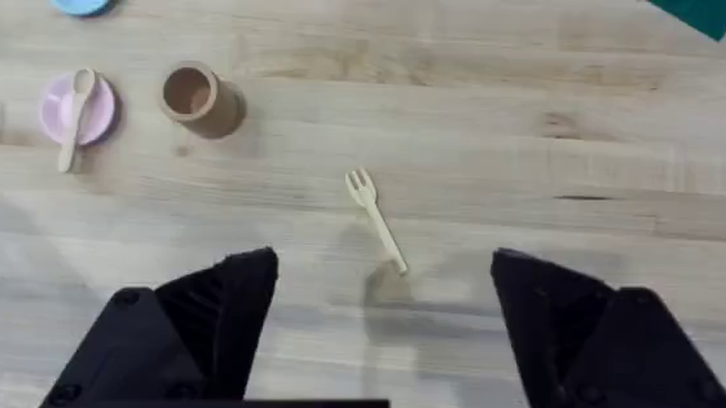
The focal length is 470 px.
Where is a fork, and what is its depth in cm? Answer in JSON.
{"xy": [377, 220], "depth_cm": 46.4}
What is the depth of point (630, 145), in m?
0.463
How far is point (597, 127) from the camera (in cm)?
46.7
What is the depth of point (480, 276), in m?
0.459
